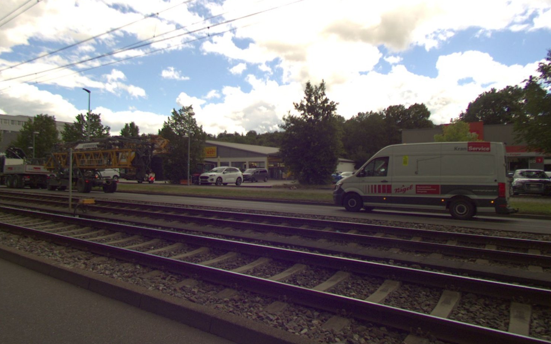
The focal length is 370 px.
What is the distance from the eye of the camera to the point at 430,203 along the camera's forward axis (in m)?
12.6

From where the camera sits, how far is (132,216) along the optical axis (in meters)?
11.1

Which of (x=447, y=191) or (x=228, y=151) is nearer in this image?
(x=447, y=191)

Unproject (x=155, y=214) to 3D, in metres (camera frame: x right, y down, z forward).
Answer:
(-4.00, 1.38, 12.27)

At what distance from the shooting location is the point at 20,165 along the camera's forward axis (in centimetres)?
3174

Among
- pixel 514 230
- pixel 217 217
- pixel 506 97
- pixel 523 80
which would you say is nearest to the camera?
pixel 514 230

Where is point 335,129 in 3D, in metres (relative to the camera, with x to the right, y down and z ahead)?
(4.13, -2.87, 25.73)

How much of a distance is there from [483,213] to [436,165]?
1.96 metres

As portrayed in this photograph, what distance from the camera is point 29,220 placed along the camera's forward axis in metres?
10.4

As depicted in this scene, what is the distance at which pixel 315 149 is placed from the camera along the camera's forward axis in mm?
26724

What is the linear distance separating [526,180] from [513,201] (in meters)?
0.70

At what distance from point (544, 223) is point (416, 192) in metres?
3.71

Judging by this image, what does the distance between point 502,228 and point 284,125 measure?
19.5 m

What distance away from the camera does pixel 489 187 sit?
11.7 m

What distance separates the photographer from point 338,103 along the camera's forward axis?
2643 centimetres

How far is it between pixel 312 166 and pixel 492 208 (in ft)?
48.5

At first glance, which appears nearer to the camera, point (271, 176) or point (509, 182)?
point (509, 182)

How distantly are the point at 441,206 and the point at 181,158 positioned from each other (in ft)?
83.6

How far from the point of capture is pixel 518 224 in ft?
36.2

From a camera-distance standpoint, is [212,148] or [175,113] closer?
[175,113]

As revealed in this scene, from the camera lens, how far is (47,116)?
51934 mm

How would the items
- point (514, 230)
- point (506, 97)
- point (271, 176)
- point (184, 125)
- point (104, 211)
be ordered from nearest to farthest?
point (514, 230) → point (104, 211) → point (184, 125) → point (271, 176) → point (506, 97)

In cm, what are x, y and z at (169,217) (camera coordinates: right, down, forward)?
(-298, 125, 1030)
